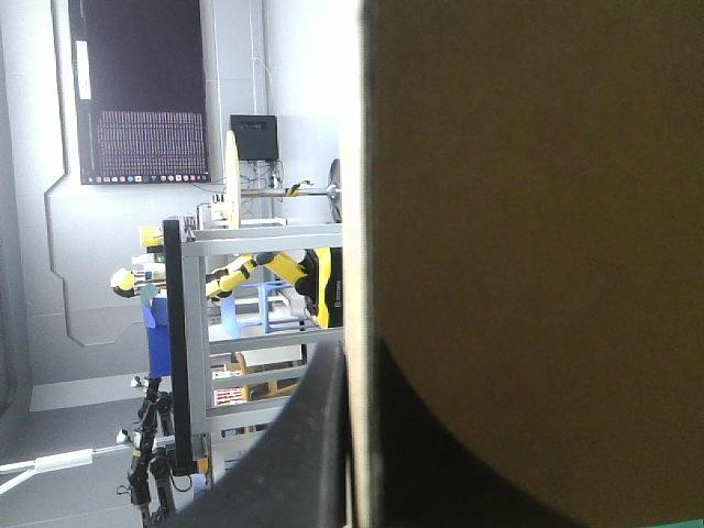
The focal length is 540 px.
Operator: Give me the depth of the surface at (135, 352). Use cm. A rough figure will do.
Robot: Its depth is about 501 cm.
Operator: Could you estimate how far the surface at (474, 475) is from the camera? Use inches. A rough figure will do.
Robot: 3 in or so.
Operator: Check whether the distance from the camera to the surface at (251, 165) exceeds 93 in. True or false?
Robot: True
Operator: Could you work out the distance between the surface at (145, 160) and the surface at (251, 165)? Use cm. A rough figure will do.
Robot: 93 cm or so.
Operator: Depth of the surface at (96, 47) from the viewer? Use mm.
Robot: Roughly 4710 mm.
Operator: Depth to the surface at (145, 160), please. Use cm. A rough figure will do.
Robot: That's 490 cm.
